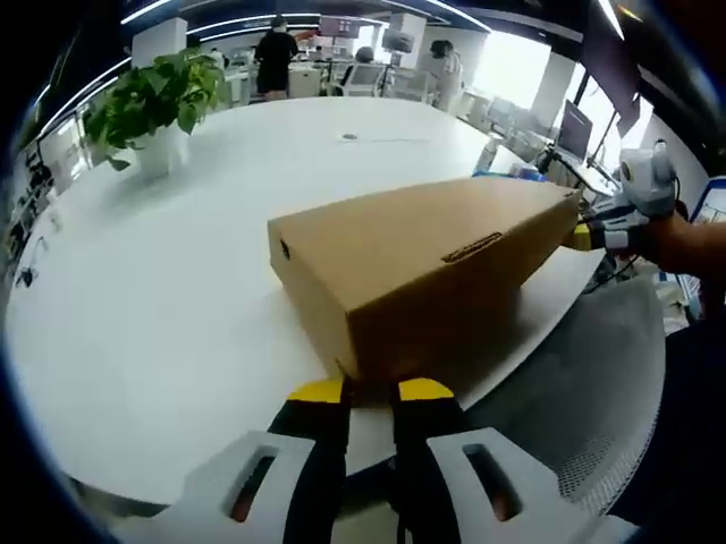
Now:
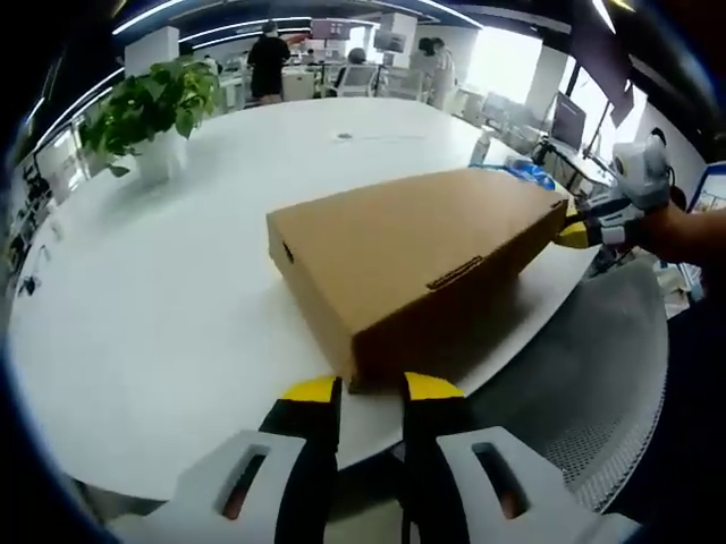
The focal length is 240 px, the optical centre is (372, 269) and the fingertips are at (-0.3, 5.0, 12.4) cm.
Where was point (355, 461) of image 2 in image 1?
[357, 471]
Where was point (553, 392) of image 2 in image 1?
[549, 411]
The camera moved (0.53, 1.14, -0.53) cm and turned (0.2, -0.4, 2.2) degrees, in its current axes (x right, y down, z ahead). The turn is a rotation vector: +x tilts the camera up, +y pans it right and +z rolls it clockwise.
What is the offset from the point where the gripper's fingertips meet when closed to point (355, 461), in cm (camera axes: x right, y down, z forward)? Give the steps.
In image 1: (357, 471)
Lens distortion: too large to triangulate
Depth ≈ 15.3 cm
Right of the camera ≈ -1.4 cm
Down from the camera ≈ 16.1 cm
Offset = (right, down, depth) − fingertips = (-1.4, 16.1, 15.3) − (-0.3, 5.0, 12.4) = (-1.1, 11.1, 2.9) cm
Between the fingers? no
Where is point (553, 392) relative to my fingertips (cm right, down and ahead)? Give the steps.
In image 1: (549, 411)
Lens distortion: too large to triangulate
Depth ≈ 16.8 cm
Right of the camera ≈ 18.5 cm
Down from the camera ≈ 12.6 cm
Offset = (right, down, depth) − fingertips = (18.5, 12.6, 16.8) − (-0.3, 5.0, 12.4) = (18.8, 7.6, 4.4) cm
Between the fingers? no
